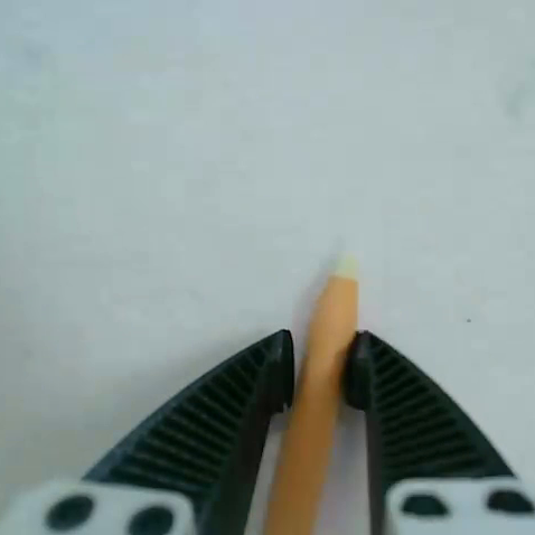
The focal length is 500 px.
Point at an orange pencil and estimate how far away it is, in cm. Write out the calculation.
Pixel: (327, 337)
Endpoints: (296, 395), (339, 404)
Size in the image = sqrt((339 - 296)^2 + (404 - 395)^2) = 44 px
Actual size: about 1.1 cm
Depth = focal length * actual size / size in the image = 500 * 1.1 / 44 = 12.5 cm
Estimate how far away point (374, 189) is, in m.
0.15
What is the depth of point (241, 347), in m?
0.14
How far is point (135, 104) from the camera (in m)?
0.14
